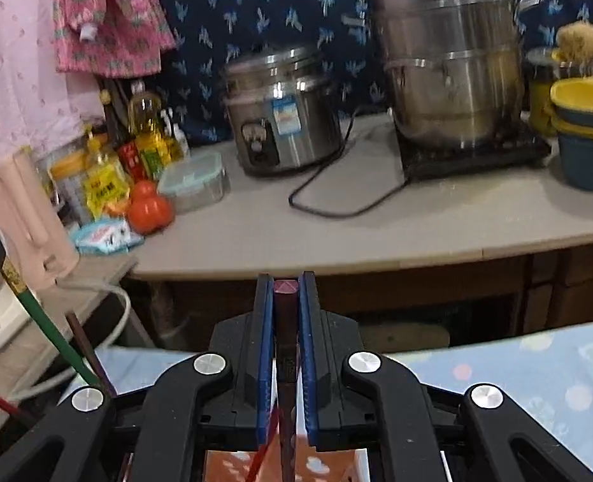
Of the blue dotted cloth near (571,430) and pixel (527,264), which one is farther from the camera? pixel (527,264)
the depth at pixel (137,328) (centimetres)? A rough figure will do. 72
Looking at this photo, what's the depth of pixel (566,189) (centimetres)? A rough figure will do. 53
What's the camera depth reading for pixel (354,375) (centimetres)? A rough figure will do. 8
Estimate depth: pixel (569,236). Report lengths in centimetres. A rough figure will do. 44
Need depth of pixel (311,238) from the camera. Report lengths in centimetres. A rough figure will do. 61
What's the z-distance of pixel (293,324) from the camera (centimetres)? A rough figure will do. 11
